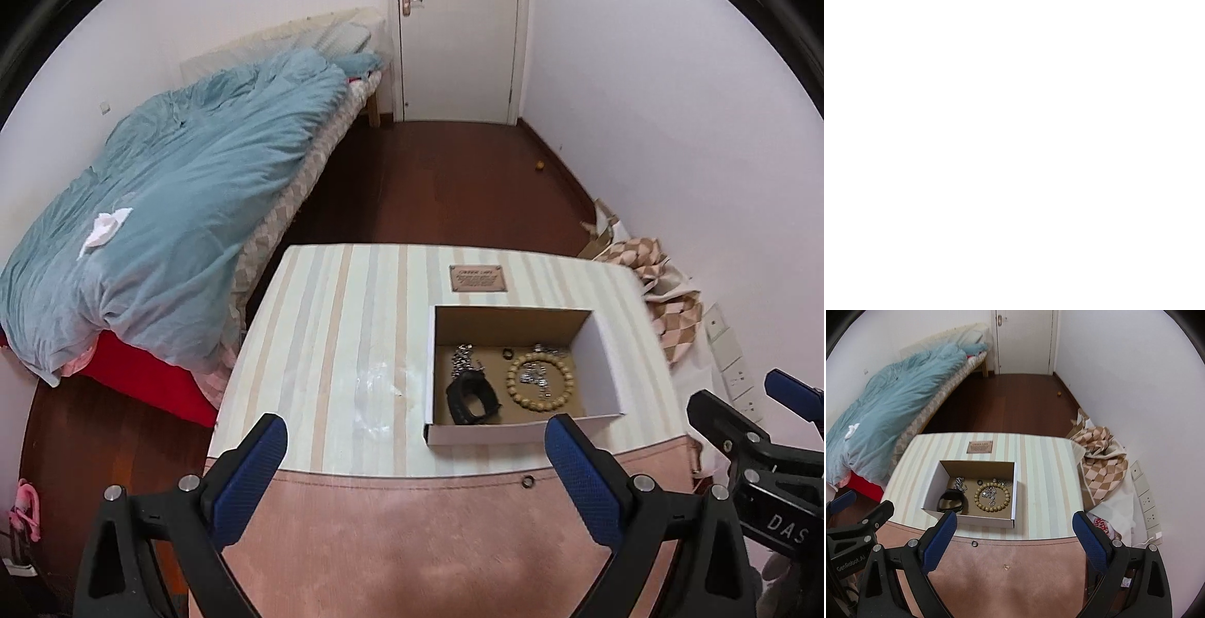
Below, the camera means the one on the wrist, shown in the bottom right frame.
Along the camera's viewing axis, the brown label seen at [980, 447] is 16 inches out.
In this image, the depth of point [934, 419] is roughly 49 inches.
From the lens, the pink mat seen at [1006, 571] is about 9 inches away.
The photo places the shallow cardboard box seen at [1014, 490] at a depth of 10 inches.
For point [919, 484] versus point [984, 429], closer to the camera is point [919, 484].
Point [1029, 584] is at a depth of 9 inches.
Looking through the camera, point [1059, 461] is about 15 inches away.
